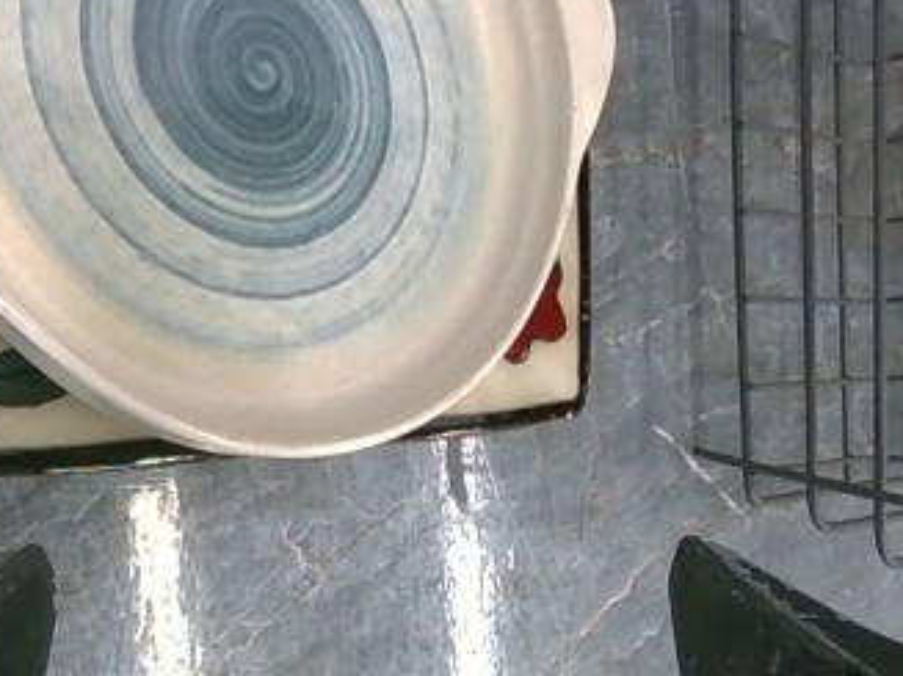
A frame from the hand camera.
the depth at the round pale plate located at [225, 53], in centimeters? Answer in JSON.
Answer: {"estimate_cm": 25.4}
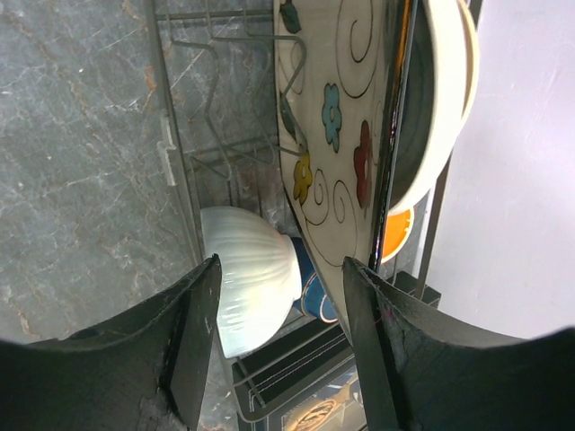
the depth at the dark blue mug located at [314, 303], in centimeters? Answer in JSON.
Answer: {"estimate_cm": 32.5}
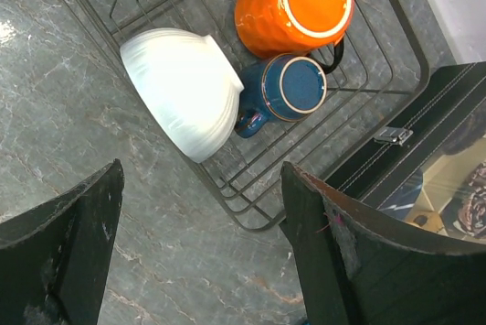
the depth at the white bowl located at [181, 72], in centimeters? Answer in JSON.
Answer: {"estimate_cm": 25.4}
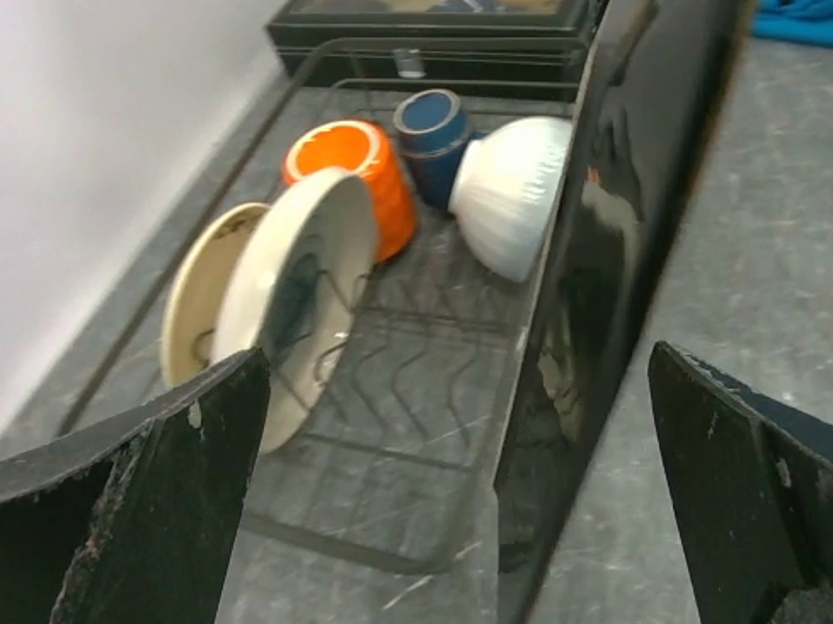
the depth at the orange cup located at [355, 145], in centimeters? Answer in JSON.
Answer: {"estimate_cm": 50.4}
